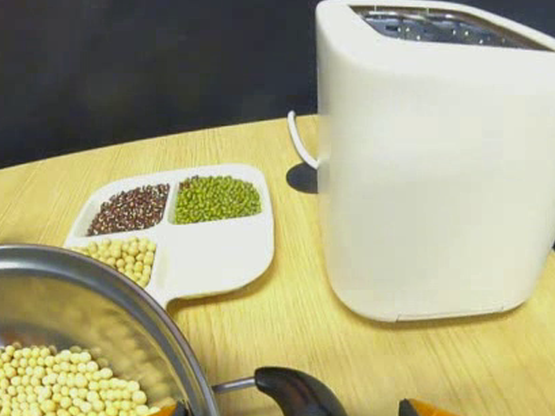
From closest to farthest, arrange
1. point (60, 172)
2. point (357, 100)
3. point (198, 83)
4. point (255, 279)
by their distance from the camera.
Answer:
point (357, 100) → point (255, 279) → point (60, 172) → point (198, 83)

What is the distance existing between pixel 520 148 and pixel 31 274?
237mm

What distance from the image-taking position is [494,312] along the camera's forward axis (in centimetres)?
20.3

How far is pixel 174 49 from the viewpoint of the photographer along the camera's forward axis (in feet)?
1.583

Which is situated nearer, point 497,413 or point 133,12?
point 497,413

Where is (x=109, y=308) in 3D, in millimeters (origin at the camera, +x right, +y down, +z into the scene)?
(-76, 51, 181)

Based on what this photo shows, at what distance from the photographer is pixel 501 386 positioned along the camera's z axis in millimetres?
174

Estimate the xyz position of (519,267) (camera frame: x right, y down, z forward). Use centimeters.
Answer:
(11.5, 3.1, 18.3)

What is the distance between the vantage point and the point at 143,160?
425 millimetres

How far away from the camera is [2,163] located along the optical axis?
52.4cm

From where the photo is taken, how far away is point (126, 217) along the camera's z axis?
32.2 cm

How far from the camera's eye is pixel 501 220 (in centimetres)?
16.8

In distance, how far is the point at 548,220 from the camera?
16.6cm

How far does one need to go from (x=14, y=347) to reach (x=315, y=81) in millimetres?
469

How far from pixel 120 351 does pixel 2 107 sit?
47.0 cm

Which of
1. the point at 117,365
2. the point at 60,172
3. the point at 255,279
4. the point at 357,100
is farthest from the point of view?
the point at 60,172

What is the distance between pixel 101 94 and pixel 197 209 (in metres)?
0.294

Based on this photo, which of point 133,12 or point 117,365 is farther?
point 133,12

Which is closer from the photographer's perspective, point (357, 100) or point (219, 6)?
point (357, 100)

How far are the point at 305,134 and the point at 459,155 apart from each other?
296mm

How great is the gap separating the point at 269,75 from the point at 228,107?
70mm

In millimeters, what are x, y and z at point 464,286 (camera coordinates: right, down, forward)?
(90, 42, 191)

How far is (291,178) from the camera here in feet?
1.189
